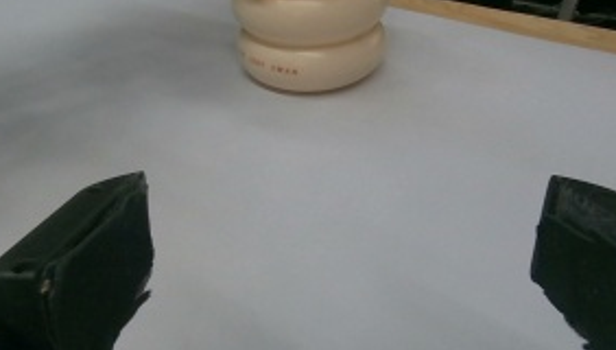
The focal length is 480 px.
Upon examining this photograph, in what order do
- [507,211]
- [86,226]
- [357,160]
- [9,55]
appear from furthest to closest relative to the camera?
[9,55] → [357,160] → [507,211] → [86,226]

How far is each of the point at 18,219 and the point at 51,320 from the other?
202 millimetres

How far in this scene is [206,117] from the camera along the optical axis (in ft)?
0.974

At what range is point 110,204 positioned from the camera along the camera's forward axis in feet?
0.253

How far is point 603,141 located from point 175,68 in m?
0.281

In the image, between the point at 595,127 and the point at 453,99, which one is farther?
the point at 453,99

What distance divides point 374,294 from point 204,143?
5.44 inches

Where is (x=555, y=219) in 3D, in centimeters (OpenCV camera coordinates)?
(4.6, 0.8, 8.9)

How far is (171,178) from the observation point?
0.251 m

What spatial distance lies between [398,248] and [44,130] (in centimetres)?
22.9

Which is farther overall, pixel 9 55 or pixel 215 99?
pixel 9 55

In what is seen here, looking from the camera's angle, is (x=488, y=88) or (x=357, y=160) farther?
(x=488, y=88)

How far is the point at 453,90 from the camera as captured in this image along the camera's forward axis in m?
0.312

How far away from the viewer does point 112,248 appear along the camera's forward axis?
0.075 metres

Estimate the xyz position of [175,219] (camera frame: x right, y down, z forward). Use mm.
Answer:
(-63, 21, 226)

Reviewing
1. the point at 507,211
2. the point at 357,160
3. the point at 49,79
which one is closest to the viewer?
the point at 507,211

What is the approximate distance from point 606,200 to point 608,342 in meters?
0.023

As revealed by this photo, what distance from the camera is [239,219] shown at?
0.738ft

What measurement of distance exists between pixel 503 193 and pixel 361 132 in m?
0.085

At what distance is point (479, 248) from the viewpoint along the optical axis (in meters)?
0.206

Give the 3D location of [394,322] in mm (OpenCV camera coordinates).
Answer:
(32, 55, 179)

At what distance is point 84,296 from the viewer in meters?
0.067

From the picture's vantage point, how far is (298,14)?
0.904 ft
